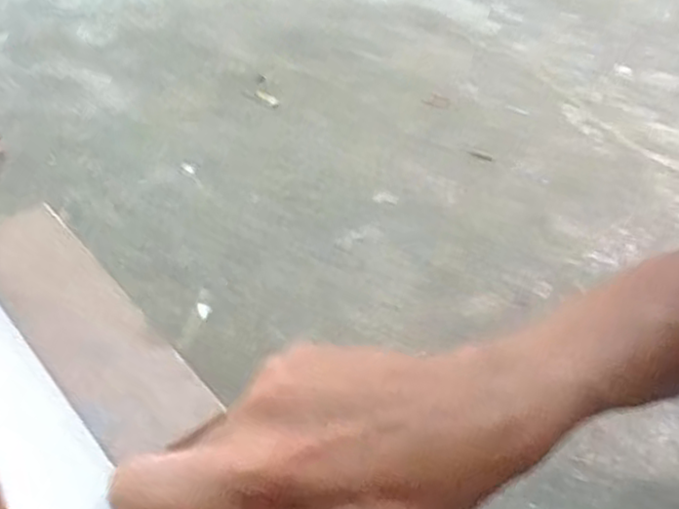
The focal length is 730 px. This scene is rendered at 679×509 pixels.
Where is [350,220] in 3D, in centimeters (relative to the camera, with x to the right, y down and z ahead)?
(1.6, -4.6, 100.2)

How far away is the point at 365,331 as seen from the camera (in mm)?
859

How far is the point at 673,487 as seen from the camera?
0.706 meters

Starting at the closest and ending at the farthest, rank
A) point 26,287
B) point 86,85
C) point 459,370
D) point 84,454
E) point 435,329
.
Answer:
point 459,370
point 84,454
point 26,287
point 435,329
point 86,85

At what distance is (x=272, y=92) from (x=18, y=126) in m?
0.421

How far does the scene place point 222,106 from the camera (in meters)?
1.247

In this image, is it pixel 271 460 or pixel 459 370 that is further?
pixel 459 370

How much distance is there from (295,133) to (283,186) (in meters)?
0.159

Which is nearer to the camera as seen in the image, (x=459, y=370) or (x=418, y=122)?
(x=459, y=370)

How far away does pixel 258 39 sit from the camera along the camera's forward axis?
4.713 ft

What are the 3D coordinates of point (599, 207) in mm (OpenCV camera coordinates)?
(376, -68, 1034)

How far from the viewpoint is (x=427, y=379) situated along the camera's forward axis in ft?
0.874

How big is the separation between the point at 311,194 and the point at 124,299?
48.4 centimetres

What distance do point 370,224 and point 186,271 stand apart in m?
0.252

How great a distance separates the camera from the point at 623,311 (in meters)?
0.329

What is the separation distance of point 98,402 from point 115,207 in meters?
0.532

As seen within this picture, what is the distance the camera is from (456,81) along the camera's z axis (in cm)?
130.4

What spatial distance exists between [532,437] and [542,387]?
2.2 centimetres

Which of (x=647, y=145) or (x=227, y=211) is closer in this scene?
(x=227, y=211)

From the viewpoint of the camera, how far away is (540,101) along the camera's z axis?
4.196 feet

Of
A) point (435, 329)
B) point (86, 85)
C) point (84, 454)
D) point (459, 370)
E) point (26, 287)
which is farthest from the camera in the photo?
point (86, 85)

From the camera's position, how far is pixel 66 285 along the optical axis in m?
0.616

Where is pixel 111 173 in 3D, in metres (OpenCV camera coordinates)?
(-0.333, -0.119, 1.087)
